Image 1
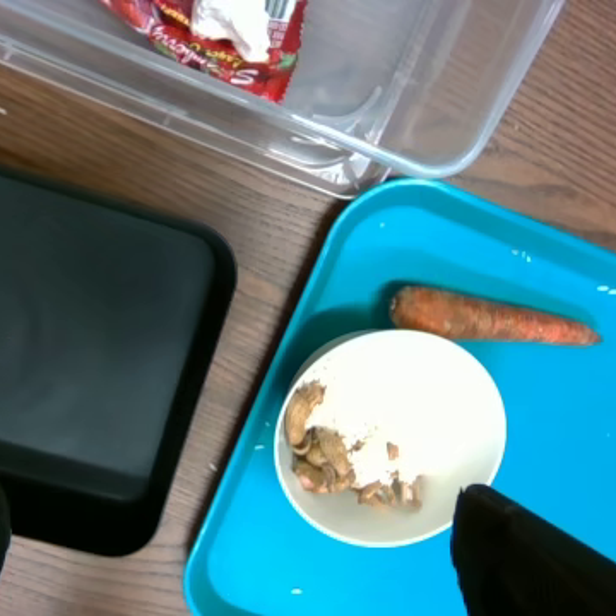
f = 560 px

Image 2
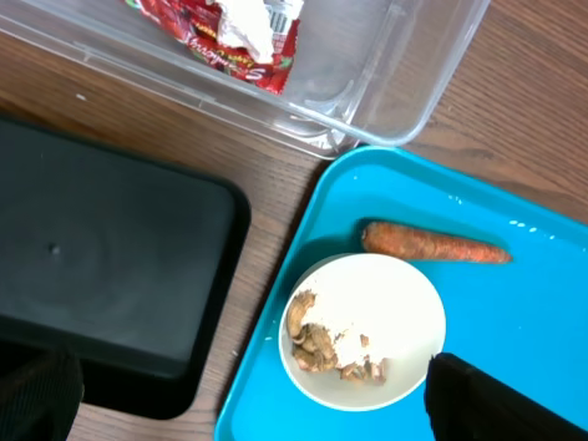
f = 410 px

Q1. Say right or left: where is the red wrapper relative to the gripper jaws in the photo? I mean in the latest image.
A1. Left.

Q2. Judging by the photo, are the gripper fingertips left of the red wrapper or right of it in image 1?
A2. Right.

